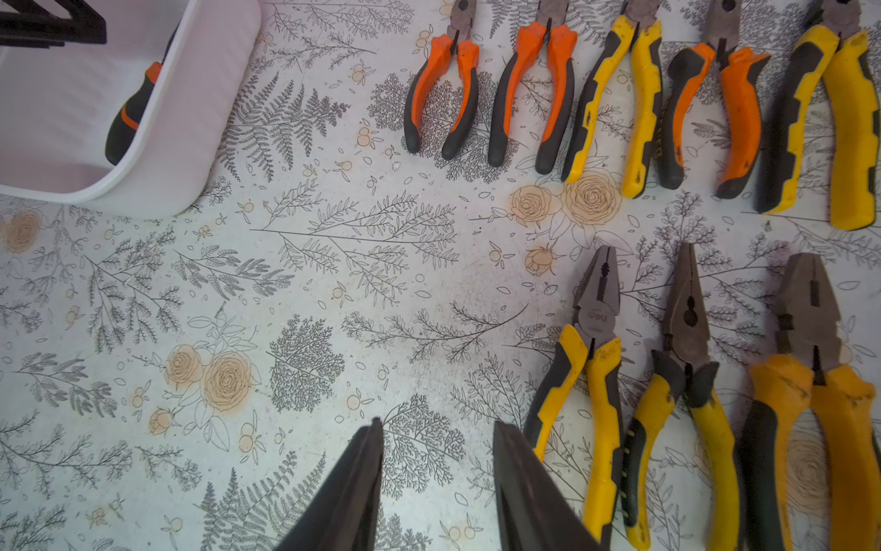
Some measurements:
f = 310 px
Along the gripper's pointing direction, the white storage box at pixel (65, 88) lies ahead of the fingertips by 24.2 centimetres.
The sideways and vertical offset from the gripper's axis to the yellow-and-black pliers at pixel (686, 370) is 14.8 centimetres to the right and 4.3 centimetres down.
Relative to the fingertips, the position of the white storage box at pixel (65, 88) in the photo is higher.
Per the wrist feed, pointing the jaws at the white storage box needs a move up.
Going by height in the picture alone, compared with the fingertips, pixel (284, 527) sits lower.
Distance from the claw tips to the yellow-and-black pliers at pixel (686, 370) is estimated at 17.2 centimetres.
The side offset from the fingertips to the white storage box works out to 32.4 centimetres to the left.
